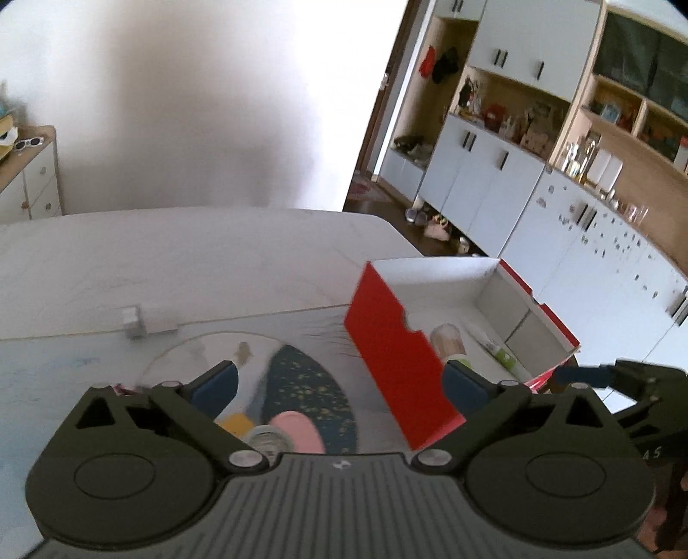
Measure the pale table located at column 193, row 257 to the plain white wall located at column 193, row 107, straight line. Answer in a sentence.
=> It's about 0.793 m.
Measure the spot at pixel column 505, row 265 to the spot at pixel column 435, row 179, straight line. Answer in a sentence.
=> It's about 2.192 m.
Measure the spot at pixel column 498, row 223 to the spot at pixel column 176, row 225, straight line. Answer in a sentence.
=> It's about 2.024 m.
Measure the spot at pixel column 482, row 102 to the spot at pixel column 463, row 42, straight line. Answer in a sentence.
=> It's about 0.689 m.
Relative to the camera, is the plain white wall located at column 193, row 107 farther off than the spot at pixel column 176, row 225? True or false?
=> true
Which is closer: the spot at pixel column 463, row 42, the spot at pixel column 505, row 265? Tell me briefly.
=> Closer: the spot at pixel column 505, row 265
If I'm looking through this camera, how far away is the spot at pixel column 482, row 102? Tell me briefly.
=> 2.195 m from the camera.
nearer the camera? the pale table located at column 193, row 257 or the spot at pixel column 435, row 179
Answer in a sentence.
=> That would be the pale table located at column 193, row 257.
